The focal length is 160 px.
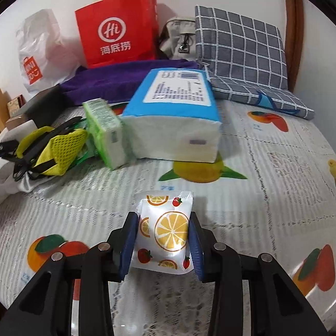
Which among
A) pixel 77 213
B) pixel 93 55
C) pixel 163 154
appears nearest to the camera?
pixel 77 213

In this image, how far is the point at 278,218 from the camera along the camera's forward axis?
11.8 cm

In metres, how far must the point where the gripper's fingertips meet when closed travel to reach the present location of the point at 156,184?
0.035

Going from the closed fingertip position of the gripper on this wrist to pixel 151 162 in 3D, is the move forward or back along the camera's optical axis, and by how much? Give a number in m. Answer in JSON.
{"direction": "forward", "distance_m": 0.041}

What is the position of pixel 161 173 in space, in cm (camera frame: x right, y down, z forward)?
(-0.6, 0.6, 15.6)

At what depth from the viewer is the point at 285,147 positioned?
0.183 meters

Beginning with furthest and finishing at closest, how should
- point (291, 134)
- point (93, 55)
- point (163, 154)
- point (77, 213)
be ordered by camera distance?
point (93, 55) → point (291, 134) → point (163, 154) → point (77, 213)

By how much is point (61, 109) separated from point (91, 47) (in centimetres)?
25.9

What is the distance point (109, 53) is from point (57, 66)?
16.8 centimetres

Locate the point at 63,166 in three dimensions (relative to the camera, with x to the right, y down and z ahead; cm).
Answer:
(-10.6, -0.3, 13.6)

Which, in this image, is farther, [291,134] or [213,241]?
[291,134]

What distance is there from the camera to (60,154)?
0.134 meters

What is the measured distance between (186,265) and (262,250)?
6.5 centimetres

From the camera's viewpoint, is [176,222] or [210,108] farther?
[210,108]

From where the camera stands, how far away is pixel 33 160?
0.127 m

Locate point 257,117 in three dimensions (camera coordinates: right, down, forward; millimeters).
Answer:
(149, -84, 226)

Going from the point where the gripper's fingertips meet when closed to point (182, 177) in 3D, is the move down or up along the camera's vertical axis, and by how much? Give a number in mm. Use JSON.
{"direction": "up", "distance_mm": 34}

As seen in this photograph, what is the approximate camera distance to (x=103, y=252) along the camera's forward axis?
0.066m

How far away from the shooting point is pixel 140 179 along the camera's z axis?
152 millimetres

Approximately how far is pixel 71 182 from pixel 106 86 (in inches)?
7.66

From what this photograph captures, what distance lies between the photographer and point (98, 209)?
5.19 inches

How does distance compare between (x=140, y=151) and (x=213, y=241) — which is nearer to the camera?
(x=213, y=241)

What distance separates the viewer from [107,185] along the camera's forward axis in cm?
14.8

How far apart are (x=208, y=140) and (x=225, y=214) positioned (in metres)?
0.067

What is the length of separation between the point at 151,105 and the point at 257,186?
0.423 ft

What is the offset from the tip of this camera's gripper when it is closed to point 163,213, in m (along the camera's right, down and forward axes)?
(0.000, -0.011, -0.016)

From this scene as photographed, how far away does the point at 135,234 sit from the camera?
10.2 centimetres
